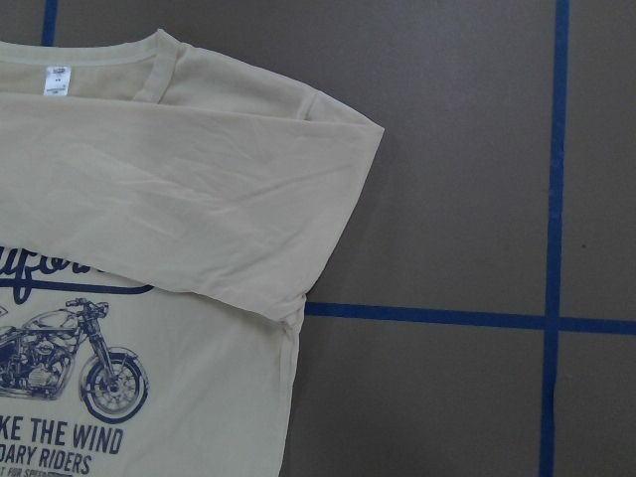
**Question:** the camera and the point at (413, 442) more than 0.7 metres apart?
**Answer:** No

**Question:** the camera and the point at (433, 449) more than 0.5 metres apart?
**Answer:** No

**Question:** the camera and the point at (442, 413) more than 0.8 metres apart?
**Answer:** No

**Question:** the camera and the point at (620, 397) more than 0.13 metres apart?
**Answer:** Yes

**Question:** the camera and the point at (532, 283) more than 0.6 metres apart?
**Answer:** No

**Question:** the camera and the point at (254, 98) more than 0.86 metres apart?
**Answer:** No

